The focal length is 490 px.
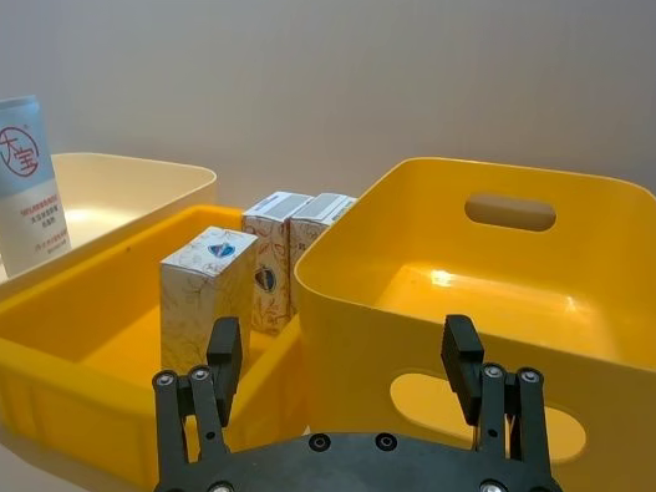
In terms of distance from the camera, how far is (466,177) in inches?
18.23

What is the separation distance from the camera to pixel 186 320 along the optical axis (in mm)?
284

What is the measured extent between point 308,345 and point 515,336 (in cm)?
23.7

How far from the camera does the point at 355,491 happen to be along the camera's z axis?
0.107 metres

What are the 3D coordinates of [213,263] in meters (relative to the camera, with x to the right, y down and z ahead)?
(-0.066, 0.010, 0.279)

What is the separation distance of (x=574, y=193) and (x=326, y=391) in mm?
312

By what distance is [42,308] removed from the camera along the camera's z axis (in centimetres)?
30.9

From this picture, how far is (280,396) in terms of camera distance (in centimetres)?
26.4

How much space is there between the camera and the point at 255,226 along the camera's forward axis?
353mm

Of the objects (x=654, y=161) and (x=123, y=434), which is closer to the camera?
(x=123, y=434)

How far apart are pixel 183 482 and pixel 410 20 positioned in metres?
0.436

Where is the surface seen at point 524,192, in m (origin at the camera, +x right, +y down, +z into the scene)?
(0.179, -0.049, 0.448)

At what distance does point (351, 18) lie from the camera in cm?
46.0

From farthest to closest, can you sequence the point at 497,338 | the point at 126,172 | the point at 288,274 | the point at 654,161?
1. the point at 126,172
2. the point at 654,161
3. the point at 288,274
4. the point at 497,338

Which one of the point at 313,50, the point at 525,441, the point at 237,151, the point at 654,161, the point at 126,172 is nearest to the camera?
the point at 525,441

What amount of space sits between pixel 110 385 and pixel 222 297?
7.5 centimetres

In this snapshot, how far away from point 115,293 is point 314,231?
16.2 centimetres

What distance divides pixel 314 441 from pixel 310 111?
1.421ft

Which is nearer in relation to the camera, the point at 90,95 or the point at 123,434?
the point at 123,434

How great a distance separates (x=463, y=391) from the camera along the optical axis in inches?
6.06

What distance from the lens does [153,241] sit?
402mm

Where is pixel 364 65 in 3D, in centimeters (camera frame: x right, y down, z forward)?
(3.5, -17.6, 47.3)
